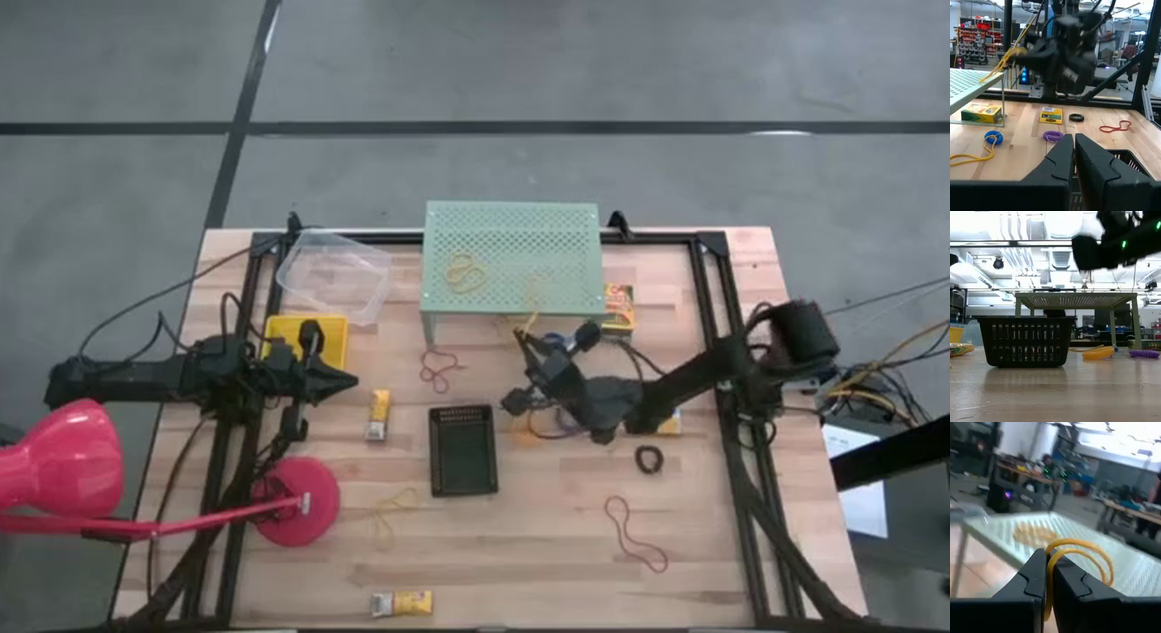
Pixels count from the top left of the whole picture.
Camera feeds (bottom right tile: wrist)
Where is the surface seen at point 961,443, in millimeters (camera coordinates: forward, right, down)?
(4312, -2229, -1999)

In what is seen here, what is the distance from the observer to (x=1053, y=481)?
11.442ft

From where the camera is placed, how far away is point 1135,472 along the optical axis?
4163 millimetres

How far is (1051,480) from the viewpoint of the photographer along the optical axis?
11.496ft

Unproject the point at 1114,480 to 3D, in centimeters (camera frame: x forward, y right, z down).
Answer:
(432.9, 124.5, -102.3)

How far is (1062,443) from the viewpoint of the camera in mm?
4515

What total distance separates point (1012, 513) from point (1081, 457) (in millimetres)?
2118

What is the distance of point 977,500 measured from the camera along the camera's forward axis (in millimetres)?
3641

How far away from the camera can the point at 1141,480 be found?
4158mm

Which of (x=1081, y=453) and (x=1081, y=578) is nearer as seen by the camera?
(x=1081, y=578)

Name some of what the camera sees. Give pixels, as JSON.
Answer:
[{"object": "yellow rubber band", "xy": [1081, 557]}]

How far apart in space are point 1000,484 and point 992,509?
47.7cm

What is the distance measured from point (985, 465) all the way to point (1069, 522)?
4.71 meters

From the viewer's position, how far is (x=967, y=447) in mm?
4333

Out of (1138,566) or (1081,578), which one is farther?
(1138,566)

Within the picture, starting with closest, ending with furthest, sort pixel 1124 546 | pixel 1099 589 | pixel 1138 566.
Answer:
pixel 1099 589 → pixel 1138 566 → pixel 1124 546

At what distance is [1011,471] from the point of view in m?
3.54

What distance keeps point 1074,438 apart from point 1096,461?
745 mm
